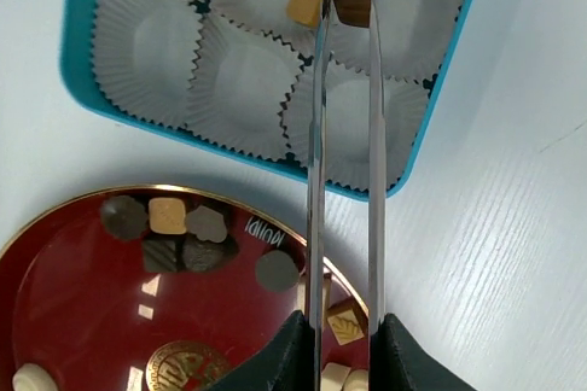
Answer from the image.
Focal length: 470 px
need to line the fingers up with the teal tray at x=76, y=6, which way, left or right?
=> Left, judging by the image.
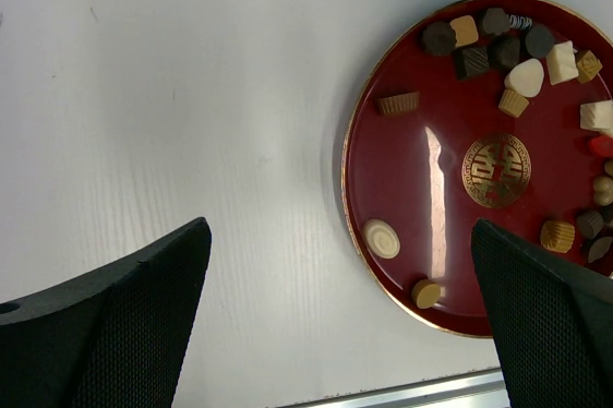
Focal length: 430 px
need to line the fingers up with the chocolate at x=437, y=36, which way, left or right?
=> Right, judging by the image.
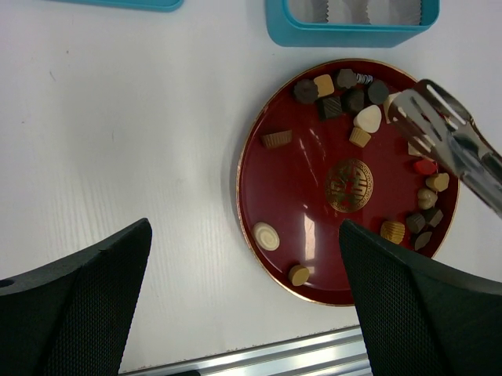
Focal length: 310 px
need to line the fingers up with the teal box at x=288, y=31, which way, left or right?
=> Right, judging by the image.
